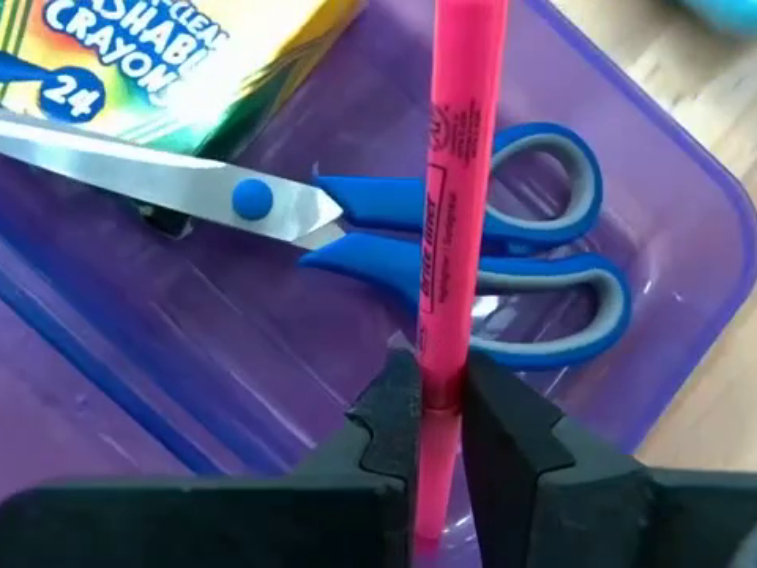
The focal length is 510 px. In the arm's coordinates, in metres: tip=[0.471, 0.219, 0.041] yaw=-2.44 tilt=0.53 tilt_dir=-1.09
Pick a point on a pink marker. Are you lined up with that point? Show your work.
Pink marker: at (456, 175)
Where the gripper would land: (410, 375)
Error right in the image ≈ -0.007 m (measured in the arm's xy plane; from this camera angle, the point appears right of the landing spot)
Error up in the image ≈ 0.029 m
Image right, in the arm's axes = (cos(yaw), sin(yaw)) = (cos(-2.44), sin(-2.44)) = (-0.764, -0.645)
Image up, in the arm's axes = (-sin(yaw), cos(yaw)) = (0.645, -0.764)
Move = error right × image right + error up × image up = -0.007 × (-0.764, -0.645) + 0.029 × (0.645, -0.764) = (0.024, -0.018) m
Goal = tip + move = (0.471, 0.219) + (0.024, -0.018) = (0.495, 0.201) m
Length of the move = √(0.024² + (-0.018)²) = 0.030 m
Lined up (within 0.02 m)? 0.030 ≥ 0.02, so no
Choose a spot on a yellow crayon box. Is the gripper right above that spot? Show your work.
Yellow crayon box: at (128, 65)
Where the gripper would land: (410, 375)
Error right in the image ≈ -0.080 m
Error up in the image ≈ 0.081 m
Image right, in the arm's axes = (cos(yaw), sin(yaw)) = (cos(-2.44), sin(-2.44)) = (-0.764, -0.645)
Image up, in the arm's axes = (-sin(yaw), cos(yaw)) = (0.645, -0.764)
Move = error right × image right + error up × image up = -0.080 × (-0.764, -0.645) + 0.081 × (0.645, -0.764) = (0.113, -0.010) m
Goal = tip + move = (0.471, 0.219) + (0.113, -0.010) = (0.584, 0.209) m
Length of the move = √(0.113² + (-0.010)²) = 0.113 m
Lined up (within 0.02 m)? 0.113 ≥ 0.02, so no
